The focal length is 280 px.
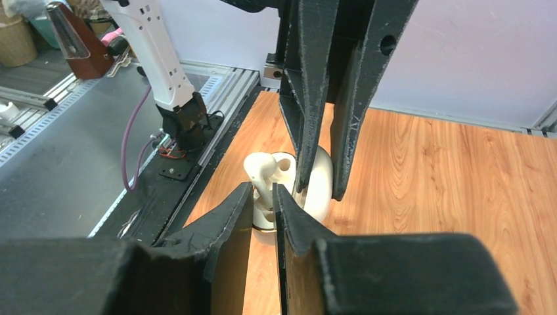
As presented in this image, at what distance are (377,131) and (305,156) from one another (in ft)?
1.842

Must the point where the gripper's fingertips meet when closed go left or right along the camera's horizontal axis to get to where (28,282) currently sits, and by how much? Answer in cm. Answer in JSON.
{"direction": "left", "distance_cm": 2.2}

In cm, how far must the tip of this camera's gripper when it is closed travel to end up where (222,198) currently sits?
43.6

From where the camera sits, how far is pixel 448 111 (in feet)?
2.361

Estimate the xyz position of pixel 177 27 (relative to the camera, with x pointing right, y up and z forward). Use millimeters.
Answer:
(-284, 371, 806)

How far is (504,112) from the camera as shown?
671mm

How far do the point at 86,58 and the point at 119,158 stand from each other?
392mm

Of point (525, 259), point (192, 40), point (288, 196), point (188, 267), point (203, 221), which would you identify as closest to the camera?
point (188, 267)

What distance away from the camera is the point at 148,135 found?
0.692 m

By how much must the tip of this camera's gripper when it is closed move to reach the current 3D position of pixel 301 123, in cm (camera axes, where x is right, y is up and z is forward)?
(2.2, 3.8, 2.3)

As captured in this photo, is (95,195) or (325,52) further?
(95,195)

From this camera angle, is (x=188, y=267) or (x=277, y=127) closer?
(x=188, y=267)

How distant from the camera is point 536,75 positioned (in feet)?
1.933

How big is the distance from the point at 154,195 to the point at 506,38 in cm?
77.7

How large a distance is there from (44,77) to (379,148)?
2742 millimetres

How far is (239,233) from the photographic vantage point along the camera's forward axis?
10.4 cm

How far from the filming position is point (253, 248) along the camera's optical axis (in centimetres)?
49.9

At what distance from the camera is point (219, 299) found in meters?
0.073

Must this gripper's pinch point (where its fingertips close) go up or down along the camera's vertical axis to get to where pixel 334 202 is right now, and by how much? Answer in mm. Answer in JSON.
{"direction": "down", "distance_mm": 72}

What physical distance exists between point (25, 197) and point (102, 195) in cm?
17.5

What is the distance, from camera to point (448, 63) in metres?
0.631

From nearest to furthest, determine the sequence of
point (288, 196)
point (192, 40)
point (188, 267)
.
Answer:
point (188, 267), point (288, 196), point (192, 40)

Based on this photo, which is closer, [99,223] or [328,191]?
[328,191]

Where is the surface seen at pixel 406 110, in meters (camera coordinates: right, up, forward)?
(0.344, 0.119, 0.736)

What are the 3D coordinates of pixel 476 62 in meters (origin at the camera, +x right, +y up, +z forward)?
(0.438, 0.204, 0.608)

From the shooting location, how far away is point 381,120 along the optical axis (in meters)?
0.674

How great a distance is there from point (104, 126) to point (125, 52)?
0.335m
